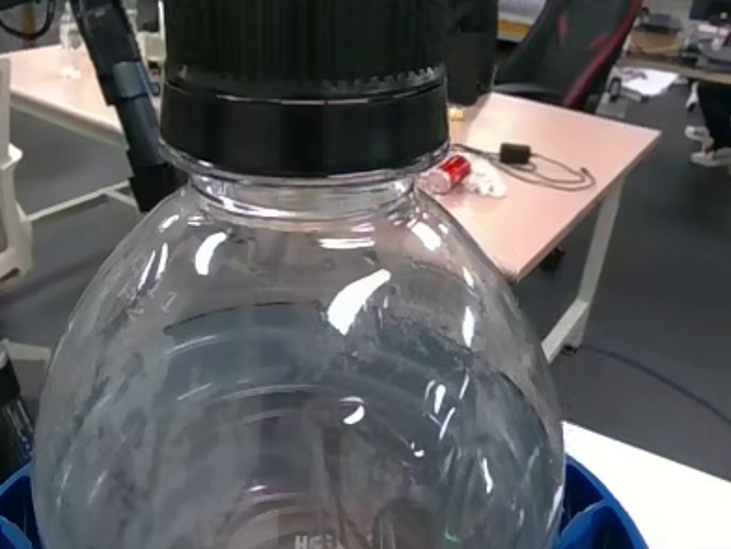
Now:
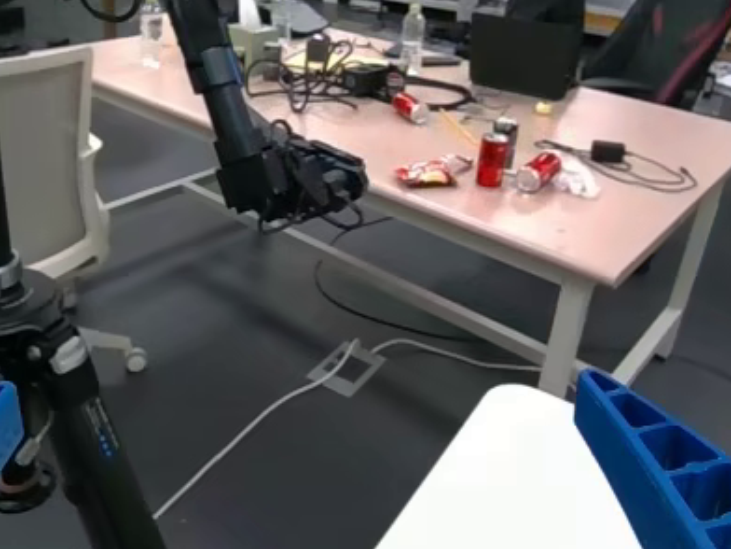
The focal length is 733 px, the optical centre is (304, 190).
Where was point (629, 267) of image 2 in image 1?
[531, 262]
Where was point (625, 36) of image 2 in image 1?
[533, 43]
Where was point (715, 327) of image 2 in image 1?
[620, 317]
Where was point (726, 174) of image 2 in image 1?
[621, 173]
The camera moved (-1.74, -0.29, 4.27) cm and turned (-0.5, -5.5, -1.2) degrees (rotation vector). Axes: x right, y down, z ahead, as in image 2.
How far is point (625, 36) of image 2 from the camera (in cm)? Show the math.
Same point in image 1: (533, 43)
Lens distortion: small
With the camera's turn undone = (533, 43) rotated by (0.5, 5.5, 1.2) degrees = (617, 37)
Shift in x = 617 − 625 = -8 px, too small to triangulate
Estimated depth ≈ 273.9 cm
